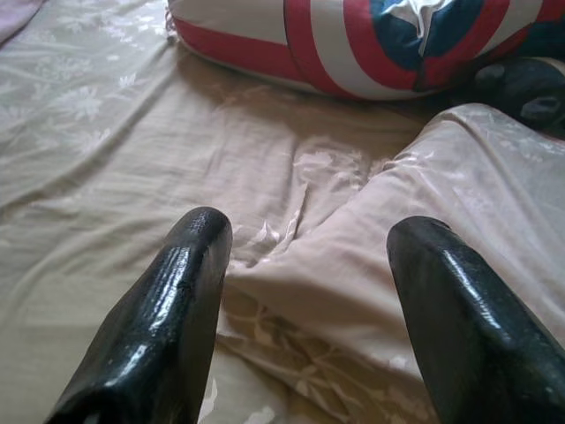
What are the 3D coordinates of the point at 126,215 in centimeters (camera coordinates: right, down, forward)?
(-20.7, 0.3, 46.1)

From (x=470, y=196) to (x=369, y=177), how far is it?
0.634 ft

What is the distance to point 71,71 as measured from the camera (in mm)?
640

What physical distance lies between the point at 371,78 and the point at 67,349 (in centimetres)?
62.9

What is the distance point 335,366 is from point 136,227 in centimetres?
29.3

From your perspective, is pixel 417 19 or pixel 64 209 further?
pixel 417 19

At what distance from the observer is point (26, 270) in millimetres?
389

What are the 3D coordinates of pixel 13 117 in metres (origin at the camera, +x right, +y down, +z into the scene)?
(-0.417, -0.148, 0.537)

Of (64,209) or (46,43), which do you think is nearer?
(64,209)

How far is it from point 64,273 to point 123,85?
1.296ft

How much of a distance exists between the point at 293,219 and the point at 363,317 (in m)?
0.218

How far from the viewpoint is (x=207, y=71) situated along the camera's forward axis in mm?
724

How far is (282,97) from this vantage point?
2.344 ft

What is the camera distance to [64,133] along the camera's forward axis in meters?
0.536

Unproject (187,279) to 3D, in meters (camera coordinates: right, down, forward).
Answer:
(-0.018, 0.012, 0.065)

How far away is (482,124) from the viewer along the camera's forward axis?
0.591m

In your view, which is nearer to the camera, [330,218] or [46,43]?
[330,218]

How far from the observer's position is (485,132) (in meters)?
0.577

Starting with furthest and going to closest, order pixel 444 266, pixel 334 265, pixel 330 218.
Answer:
pixel 330 218, pixel 334 265, pixel 444 266

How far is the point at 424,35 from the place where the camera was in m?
0.635

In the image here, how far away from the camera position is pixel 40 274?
0.390m

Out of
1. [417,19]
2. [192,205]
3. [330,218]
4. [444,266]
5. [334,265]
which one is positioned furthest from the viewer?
[417,19]

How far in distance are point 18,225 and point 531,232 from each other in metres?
0.617
